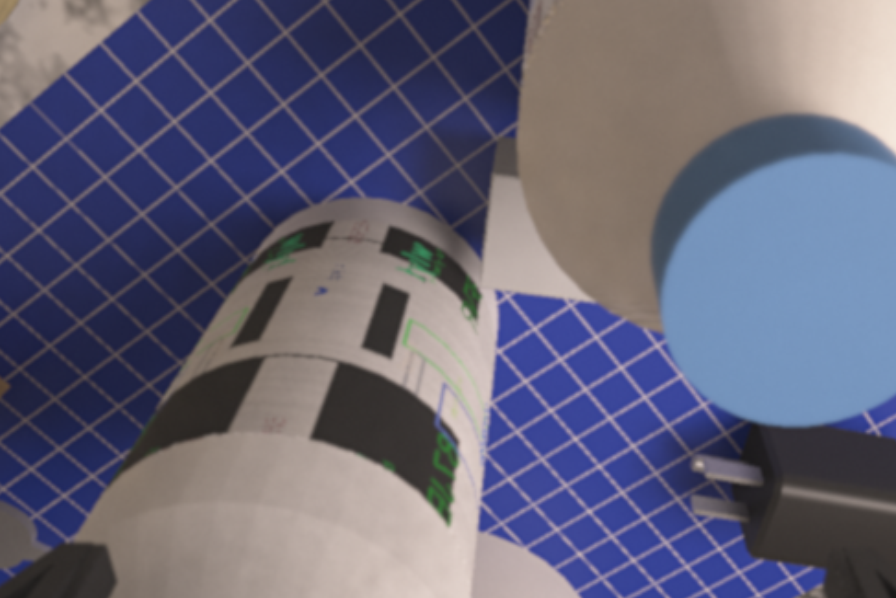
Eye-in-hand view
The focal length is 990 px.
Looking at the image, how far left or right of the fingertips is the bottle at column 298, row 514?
That's 2.7 cm left.

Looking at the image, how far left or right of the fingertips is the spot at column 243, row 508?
That's 3.4 cm left.

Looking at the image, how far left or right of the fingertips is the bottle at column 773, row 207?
That's 3.2 cm right.

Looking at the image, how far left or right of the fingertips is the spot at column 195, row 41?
That's 7.3 cm left.

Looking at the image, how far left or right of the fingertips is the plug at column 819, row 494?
That's 7.8 cm right.

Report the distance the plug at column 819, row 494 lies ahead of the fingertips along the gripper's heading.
Roughly 10.0 cm.

